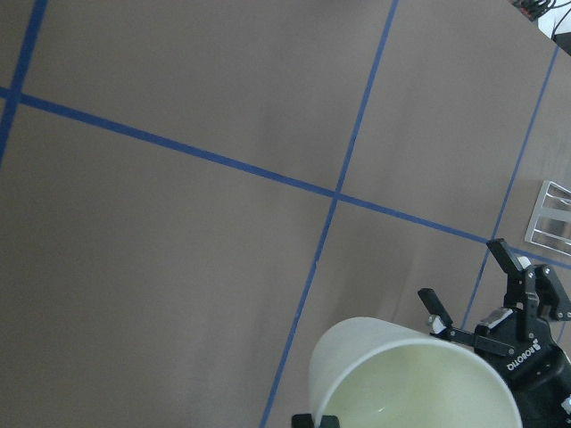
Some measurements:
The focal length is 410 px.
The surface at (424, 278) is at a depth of 72.9 cm.
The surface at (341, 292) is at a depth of 64.0 cm.
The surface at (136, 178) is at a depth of 45.9 cm.
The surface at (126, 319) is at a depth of 48.4 cm.
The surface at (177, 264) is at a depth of 50.2 cm.
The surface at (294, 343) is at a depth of 61.4 cm.
